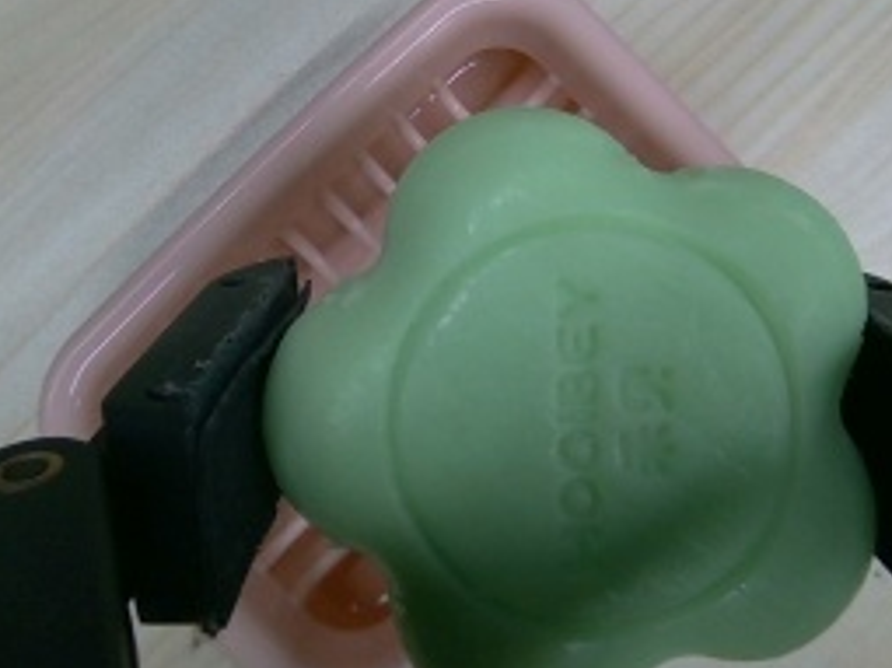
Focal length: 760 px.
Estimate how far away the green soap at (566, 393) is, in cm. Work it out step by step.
True span ≈ 5.7 cm
Opposite edges: (267, 393), (837, 393)
Span in the image = 837 - 267 = 570 px
Depth = focal length × true span / span in the image = 760 × 5.7 / 570 = 7.6 cm
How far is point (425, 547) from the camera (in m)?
0.074
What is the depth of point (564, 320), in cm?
7.2
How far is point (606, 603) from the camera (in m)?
0.075
